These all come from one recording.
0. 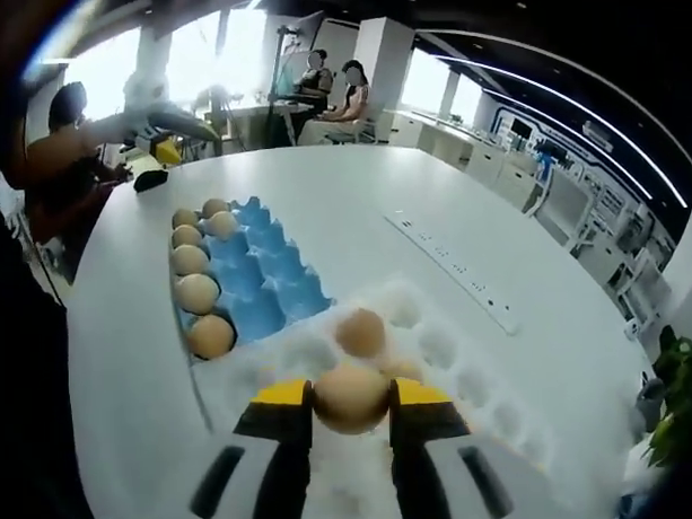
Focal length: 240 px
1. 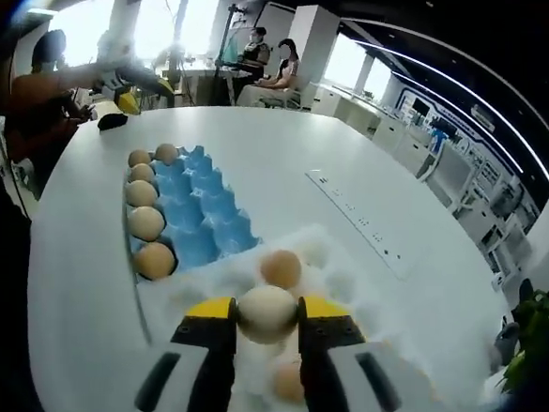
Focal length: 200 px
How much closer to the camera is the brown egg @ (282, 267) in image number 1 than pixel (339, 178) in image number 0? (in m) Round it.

0.34 metres.

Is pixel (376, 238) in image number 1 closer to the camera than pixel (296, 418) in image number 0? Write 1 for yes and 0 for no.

0

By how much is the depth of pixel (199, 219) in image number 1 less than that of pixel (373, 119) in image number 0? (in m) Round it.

1.76 metres.

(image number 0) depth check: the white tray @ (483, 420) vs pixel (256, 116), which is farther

Pixel (256, 116).

